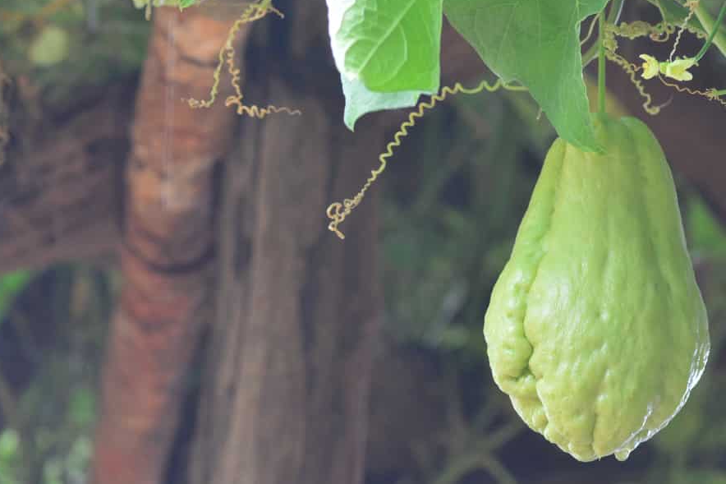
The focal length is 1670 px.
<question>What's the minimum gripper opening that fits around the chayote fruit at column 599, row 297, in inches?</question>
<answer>3.2</answer>
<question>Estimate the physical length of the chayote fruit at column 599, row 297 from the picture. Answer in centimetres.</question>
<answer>13.4</answer>
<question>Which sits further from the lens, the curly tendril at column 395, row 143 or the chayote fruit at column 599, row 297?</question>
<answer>curly tendril</answer>
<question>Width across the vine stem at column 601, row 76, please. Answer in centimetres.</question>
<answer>0.4</answer>
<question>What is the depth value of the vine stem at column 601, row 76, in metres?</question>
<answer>0.684</answer>
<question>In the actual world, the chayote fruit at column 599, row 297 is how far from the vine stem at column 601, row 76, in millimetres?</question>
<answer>95</answer>
